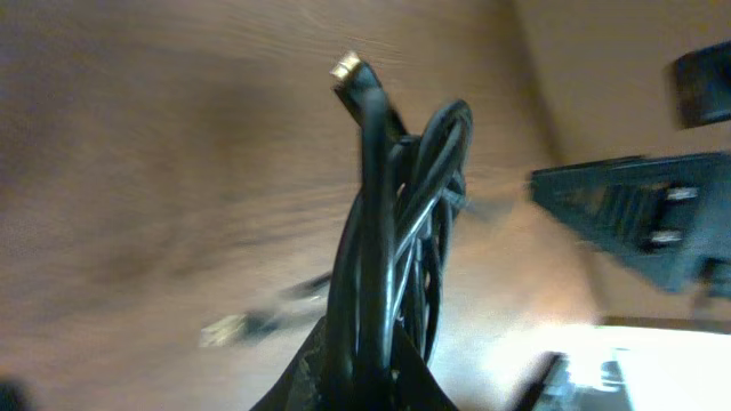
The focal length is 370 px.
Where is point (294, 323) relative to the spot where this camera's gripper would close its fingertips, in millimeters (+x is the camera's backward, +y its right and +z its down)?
(-207, -58, 62)

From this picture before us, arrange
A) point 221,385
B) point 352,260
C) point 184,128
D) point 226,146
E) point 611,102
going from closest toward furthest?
point 352,260, point 221,385, point 184,128, point 226,146, point 611,102

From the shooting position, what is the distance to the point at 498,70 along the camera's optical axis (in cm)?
71.0

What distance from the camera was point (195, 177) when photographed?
27.3 cm

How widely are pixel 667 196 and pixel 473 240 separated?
1.143 ft

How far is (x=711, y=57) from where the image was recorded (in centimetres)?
19.6

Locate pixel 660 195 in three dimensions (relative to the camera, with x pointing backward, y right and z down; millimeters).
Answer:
(-172, 138, -5)

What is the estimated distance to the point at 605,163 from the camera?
0.19 meters

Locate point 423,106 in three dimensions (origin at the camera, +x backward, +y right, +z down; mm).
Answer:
(-500, 76, -134)

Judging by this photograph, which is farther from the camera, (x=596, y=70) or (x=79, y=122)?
(x=596, y=70)

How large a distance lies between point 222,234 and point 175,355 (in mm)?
86

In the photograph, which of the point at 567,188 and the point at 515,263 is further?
the point at 515,263

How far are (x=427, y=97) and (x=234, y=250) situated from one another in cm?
35.0

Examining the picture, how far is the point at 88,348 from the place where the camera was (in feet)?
0.69

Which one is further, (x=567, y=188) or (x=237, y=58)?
(x=237, y=58)

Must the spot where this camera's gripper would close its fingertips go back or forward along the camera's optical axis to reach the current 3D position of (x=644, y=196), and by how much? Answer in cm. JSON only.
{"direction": "forward", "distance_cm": 8.1}

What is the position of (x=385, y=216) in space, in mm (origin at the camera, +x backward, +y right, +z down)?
(-81, 4, 2)

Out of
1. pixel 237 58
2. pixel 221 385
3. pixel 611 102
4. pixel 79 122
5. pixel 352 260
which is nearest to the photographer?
pixel 352 260

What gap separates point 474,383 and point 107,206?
16.79 inches

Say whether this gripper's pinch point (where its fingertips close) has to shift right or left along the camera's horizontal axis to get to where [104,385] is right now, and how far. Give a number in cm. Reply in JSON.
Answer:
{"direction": "left", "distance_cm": 15.0}

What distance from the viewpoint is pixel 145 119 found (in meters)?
0.26

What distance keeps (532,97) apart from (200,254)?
2.555ft

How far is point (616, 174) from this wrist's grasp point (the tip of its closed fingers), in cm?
15.9

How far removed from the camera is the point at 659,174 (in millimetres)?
171

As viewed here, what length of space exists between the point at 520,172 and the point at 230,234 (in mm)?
556

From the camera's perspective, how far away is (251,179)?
11.96 inches

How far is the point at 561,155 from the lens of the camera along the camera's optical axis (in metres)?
0.86
